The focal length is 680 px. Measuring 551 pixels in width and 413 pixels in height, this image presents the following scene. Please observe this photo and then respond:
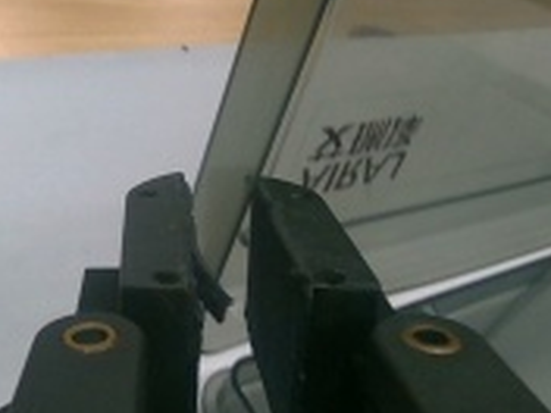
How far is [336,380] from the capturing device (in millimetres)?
80

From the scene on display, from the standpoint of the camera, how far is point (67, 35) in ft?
0.942

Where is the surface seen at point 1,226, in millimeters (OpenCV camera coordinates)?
(-72, 5, 169)

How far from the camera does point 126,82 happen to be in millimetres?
237

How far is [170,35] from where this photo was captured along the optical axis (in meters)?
0.319

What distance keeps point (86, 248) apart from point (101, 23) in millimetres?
163

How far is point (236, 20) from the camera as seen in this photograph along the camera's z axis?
35.3 cm

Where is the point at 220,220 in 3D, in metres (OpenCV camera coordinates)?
(-0.009, 0.002, 0.114)

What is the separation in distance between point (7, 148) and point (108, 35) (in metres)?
0.123

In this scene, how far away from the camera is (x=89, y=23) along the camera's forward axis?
30.0 centimetres

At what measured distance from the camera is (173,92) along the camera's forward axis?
0.800ft

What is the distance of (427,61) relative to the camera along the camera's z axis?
13.9 centimetres

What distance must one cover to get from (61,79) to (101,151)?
0.124 ft

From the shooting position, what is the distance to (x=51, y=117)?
209mm

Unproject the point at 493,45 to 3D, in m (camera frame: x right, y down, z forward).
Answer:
(0.044, -0.033, 0.153)
